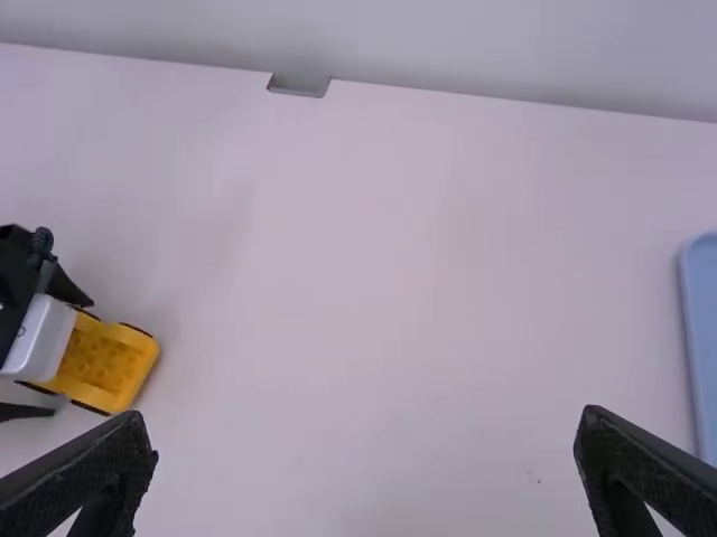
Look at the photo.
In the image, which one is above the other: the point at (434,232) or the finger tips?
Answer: the point at (434,232)
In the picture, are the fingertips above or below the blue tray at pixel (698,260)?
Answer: below
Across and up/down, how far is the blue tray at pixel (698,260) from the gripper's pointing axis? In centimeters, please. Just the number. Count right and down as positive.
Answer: [25.8, 6.4]
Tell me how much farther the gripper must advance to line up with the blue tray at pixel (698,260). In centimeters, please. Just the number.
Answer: 23.6
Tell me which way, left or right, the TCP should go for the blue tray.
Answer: right
